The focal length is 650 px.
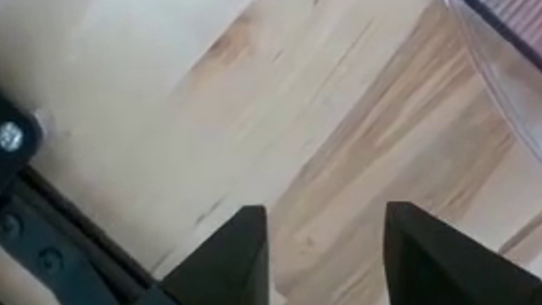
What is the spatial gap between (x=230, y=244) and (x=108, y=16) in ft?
0.582

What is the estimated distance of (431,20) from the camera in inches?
9.26

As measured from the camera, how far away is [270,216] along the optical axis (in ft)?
0.837

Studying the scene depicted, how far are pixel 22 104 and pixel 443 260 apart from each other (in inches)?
8.31

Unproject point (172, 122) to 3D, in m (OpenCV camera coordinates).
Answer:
(-0.038, -0.012, 0.250)

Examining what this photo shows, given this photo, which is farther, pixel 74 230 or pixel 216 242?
pixel 74 230

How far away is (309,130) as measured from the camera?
0.811ft

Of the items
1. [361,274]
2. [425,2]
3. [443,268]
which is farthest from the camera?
[361,274]

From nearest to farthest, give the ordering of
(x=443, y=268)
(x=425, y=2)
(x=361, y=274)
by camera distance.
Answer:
(x=443, y=268) → (x=425, y=2) → (x=361, y=274)

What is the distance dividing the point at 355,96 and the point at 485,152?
0.174 ft

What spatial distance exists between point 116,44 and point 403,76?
0.110 metres

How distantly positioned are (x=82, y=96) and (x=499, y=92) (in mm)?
158

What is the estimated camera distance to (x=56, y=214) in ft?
0.802

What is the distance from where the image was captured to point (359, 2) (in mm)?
236

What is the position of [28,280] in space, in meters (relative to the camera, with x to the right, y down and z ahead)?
(-0.099, 0.052, 0.266)

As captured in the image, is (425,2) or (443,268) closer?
(443,268)

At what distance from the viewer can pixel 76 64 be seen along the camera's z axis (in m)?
0.248

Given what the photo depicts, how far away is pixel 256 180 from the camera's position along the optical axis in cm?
25.3

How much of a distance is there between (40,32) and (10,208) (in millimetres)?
68

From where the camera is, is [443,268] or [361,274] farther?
[361,274]

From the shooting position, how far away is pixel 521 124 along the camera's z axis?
241mm

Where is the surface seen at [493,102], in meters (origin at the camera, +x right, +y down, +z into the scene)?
(0.082, -0.019, 0.240)

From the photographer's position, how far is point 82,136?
0.833ft
